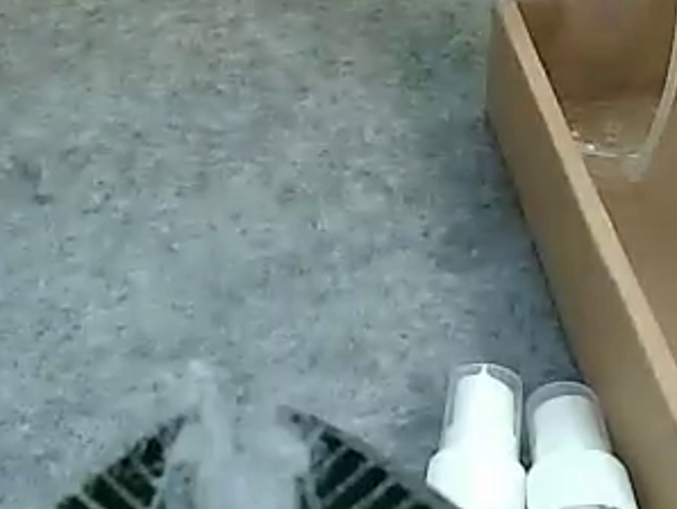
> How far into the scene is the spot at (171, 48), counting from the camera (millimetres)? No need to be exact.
Somewhere near 337 millimeters.
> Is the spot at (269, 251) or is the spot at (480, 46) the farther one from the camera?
The spot at (480, 46) lies farther out.
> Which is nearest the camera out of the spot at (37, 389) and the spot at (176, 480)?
The closer one is the spot at (176, 480).
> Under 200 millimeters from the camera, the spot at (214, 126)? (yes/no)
No.
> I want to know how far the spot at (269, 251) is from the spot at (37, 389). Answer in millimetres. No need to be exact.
roughly 74 millimeters
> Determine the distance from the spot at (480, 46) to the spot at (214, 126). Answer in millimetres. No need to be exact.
Roughly 90 millimeters in a straight line.
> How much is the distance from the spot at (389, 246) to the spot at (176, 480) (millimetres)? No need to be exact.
Around 175 millimeters, point to point.
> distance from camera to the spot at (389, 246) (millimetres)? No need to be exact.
I'd estimate 287 millimeters.
